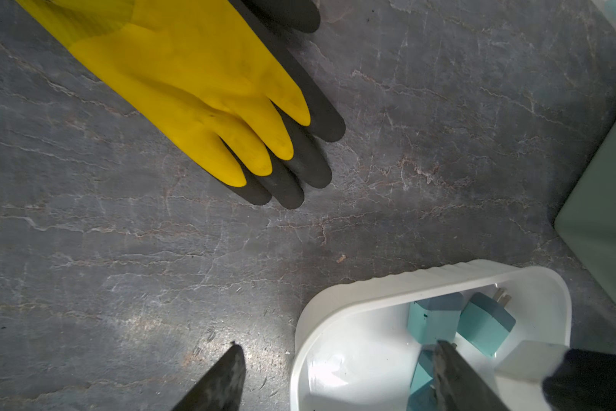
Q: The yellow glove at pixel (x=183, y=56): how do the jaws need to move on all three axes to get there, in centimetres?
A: 9.3 left, then 10.3 up, then 12.1 forward
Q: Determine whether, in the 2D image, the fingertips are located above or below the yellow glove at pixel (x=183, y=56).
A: below
